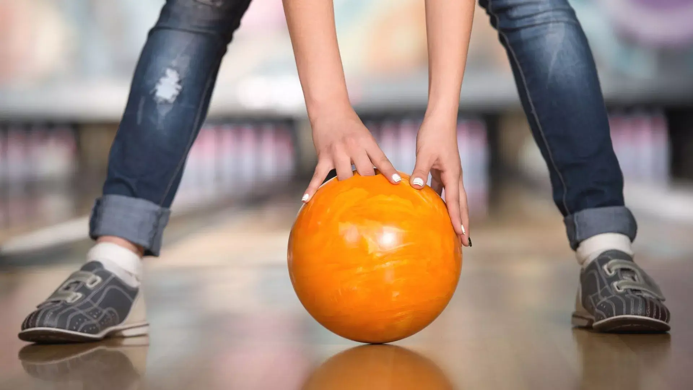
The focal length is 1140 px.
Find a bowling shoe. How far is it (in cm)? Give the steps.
Position in the image: (88, 310)
Opposite edges: (21, 324), (143, 298)
Size in pixels = sqrt((143 - 21)**2 + (324 - 298)**2) = 125 px
True size ~ 17.3 cm
Depth = focal length * true size / size in pixels = 1140 * 17.3 / 125 = 157.8 cm
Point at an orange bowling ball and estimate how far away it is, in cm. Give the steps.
Position in the image: (373, 257)
Opposite edges: (289, 238), (458, 277)
Size in pixels = sqrt((458 - 289)**2 + (277 - 238)**2) = 173 px
True size ~ 21.8 cm
Depth = focal length * true size / size in pixels = 1140 * 21.8 / 173 = 143.7 cm
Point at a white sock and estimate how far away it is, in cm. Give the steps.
Position in the image: (601, 246)
Opposite edges: (575, 254), (630, 239)
Size in pixels = sqrt((630 - 575)**2 + (254 - 239)**2) = 57 px
True size ~ 8.4 cm
Depth = focal length * true size / size in pixels = 1140 * 8.4 / 57 = 168.0 cm
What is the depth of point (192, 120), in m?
1.767
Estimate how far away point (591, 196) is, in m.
1.715
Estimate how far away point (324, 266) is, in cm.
143.1
